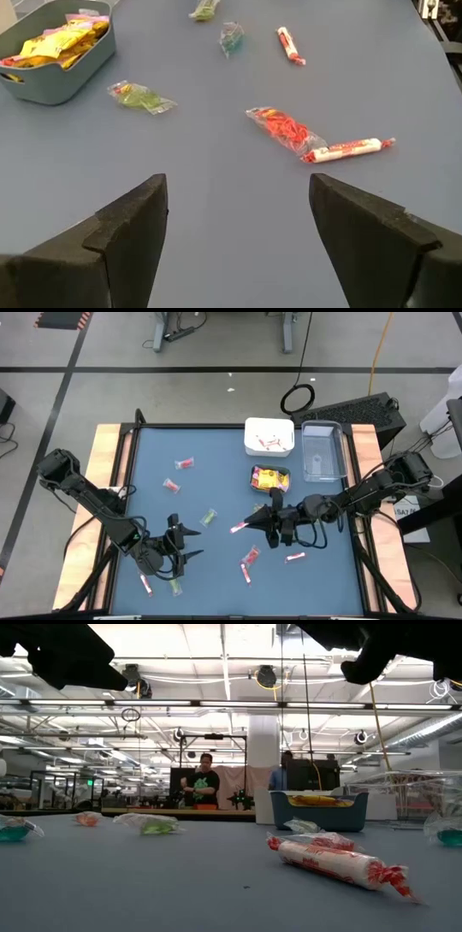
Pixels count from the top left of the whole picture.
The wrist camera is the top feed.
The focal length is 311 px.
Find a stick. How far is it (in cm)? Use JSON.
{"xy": [345, 148], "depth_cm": 27.7}
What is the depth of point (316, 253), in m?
0.225
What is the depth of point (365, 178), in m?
0.267
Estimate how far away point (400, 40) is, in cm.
40.5
